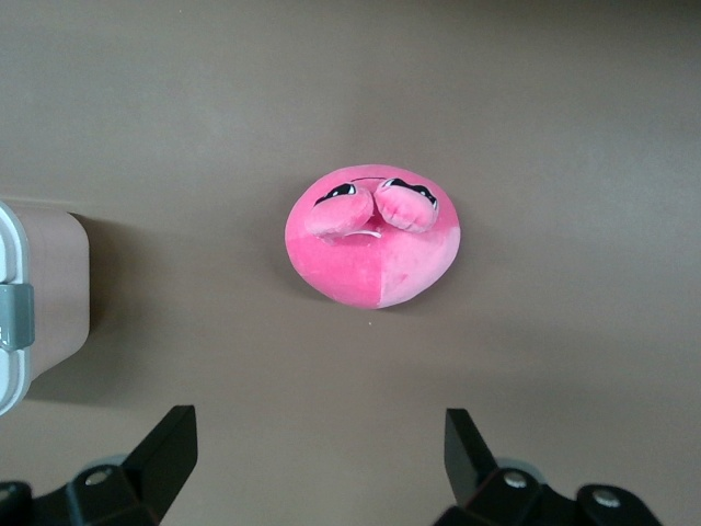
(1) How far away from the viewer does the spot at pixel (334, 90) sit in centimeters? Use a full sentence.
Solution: In camera coordinates, the spot at pixel (334, 90) has a depth of 51.4 cm.
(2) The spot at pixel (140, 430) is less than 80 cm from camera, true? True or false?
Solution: true
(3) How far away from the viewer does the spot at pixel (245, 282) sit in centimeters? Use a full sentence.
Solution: The spot at pixel (245, 282) has a depth from the camera of 54.8 cm.
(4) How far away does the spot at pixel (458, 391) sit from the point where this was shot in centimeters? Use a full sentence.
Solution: Measured from the camera, the spot at pixel (458, 391) is 55.2 cm away.
